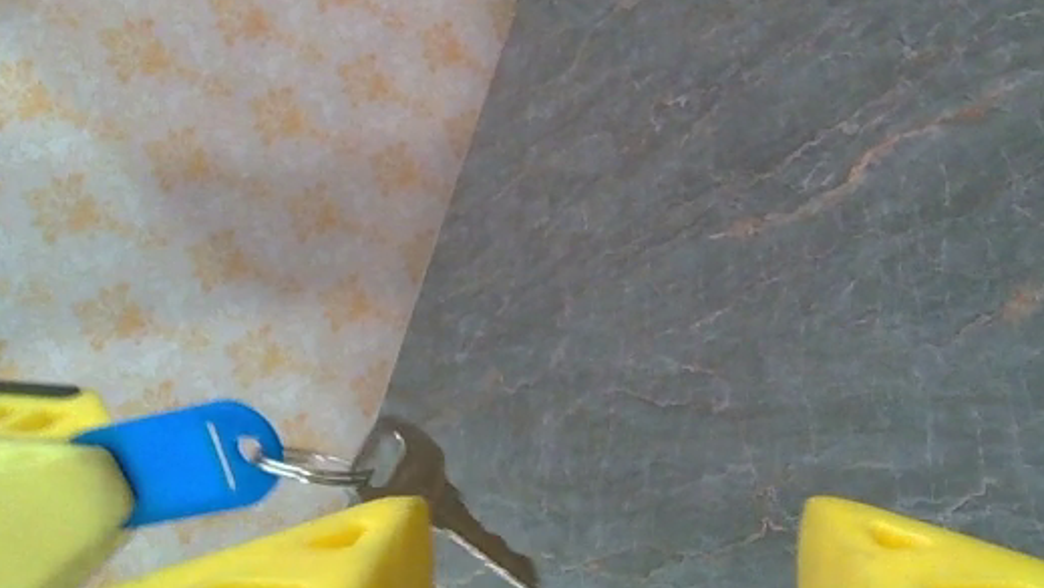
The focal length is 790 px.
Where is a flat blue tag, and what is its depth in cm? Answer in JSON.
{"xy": [194, 458], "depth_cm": 15.0}
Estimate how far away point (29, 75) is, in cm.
61.6
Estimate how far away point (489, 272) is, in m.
0.649
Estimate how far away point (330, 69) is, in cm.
76.3
